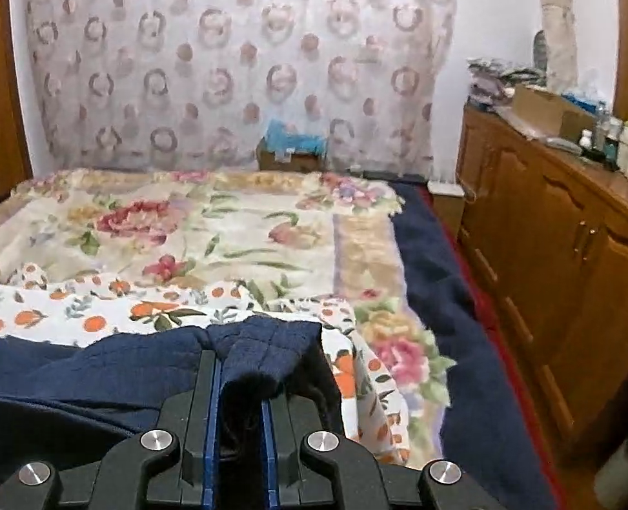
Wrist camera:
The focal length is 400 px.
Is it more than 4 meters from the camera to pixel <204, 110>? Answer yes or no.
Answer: no
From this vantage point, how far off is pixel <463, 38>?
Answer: 1.84 meters
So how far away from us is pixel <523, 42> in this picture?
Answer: 1.83 meters
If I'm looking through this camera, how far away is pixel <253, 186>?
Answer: 1.32 meters
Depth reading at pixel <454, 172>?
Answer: 2.20 meters
